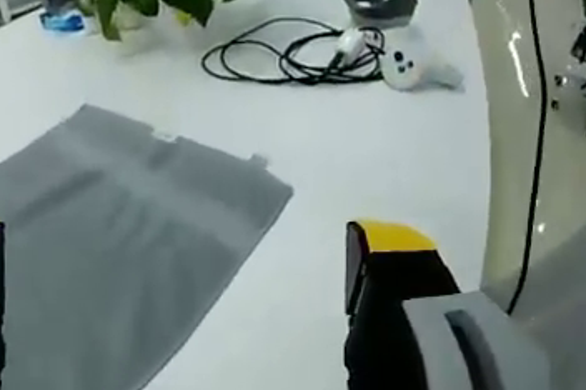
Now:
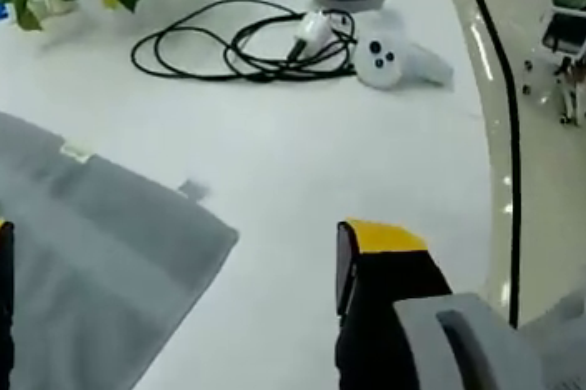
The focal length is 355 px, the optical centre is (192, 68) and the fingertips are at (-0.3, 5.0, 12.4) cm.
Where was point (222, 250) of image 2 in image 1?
[281, 201]
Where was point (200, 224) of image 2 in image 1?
[265, 183]
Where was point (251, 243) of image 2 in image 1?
[303, 196]
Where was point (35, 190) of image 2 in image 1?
[132, 162]
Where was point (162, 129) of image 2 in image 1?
[232, 118]
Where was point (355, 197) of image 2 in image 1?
[380, 176]
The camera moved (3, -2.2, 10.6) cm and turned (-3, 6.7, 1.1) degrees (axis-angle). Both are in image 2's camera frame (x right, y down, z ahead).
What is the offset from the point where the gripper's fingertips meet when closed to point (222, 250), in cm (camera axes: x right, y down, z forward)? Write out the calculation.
In image 1: (281, 201)
Lens distortion: too large to triangulate
Estimated depth ≈ 23.7 cm
Right of the camera ≈ 2.2 cm
Down from the camera ≈ 13.5 cm
From the fingertips = (right, down, depth) − fingertips = (2.2, 13.5, 23.7) − (-0.3, 5.0, 12.4) = (2.5, 8.5, 11.3) cm
Would the fingertips close on that exact spot? no
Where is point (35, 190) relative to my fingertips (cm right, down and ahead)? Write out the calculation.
In image 1: (132, 162)
Lens distortion: too large to triangulate
Estimated depth ≈ 29.5 cm
Right of the camera ≈ -14.7 cm
Down from the camera ≈ 11.5 cm
From the fingertips = (right, down, depth) − fingertips = (-14.7, 11.5, 29.5) − (-0.3, 5.0, 12.4) = (-14.4, 6.5, 17.1) cm
Would the fingertips close on that exact spot? no
